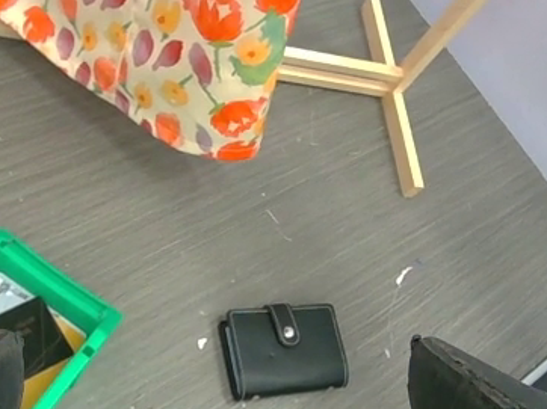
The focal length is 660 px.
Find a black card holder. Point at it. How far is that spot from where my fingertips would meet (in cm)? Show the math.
Where the fingertips would meet: pixel (213, 342), depth ≈ 14.9 cm
Black card holder: pixel (280, 338), depth ≈ 56.4 cm
Ahead = object depth - fingertip depth = 56.4 - 14.9 = 41.5 cm
Right of the fingertips ≈ 5.0 cm
Down from the fingertips ≈ 4.7 cm
Total distance = √(ahead² + right² + down²) = √(41.5² + 5.0² + 4.7²) = 42.1 cm
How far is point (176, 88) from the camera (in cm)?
49.8
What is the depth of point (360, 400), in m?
0.59
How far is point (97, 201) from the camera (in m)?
0.58
